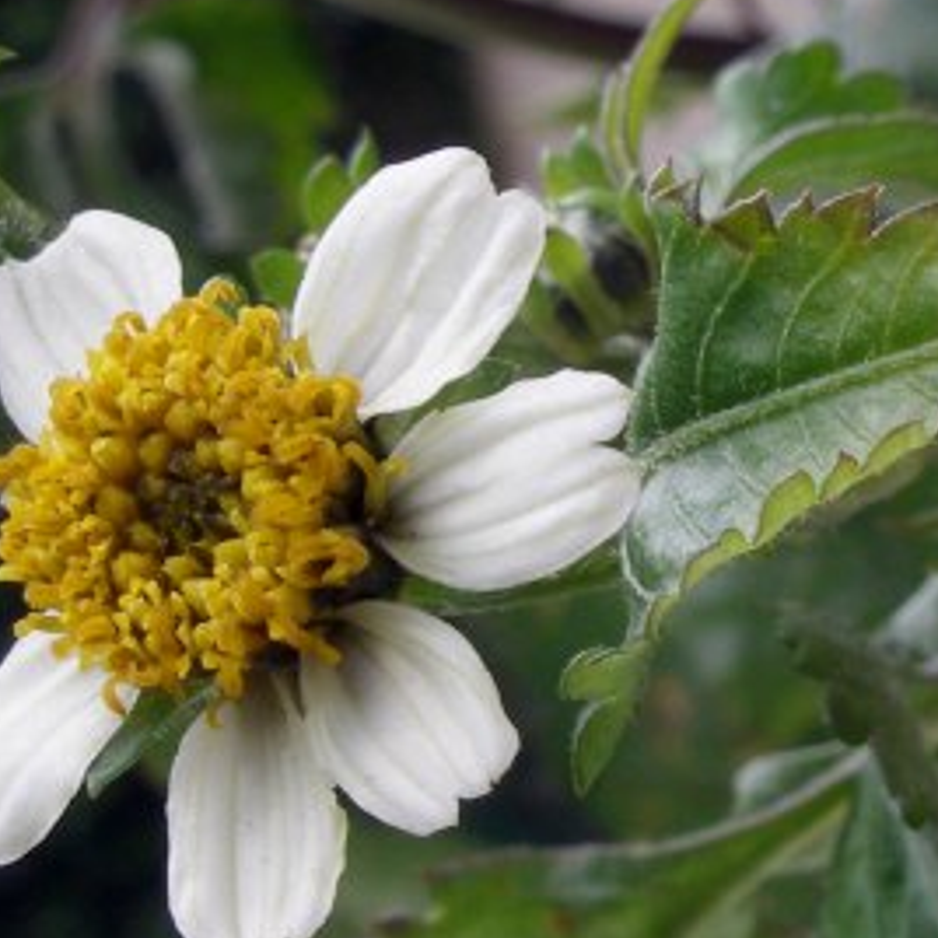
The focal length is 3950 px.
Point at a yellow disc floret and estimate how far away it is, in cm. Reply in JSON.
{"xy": [190, 502], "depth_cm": 12.2}
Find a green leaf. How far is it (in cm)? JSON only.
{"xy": [782, 390], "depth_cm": 11.5}
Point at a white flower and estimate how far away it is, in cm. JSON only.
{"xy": [271, 537], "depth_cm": 11.8}
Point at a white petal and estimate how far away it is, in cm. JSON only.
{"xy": [250, 831], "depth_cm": 11.8}
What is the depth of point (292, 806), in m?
0.118
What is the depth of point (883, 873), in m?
0.140
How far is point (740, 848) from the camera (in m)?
0.156
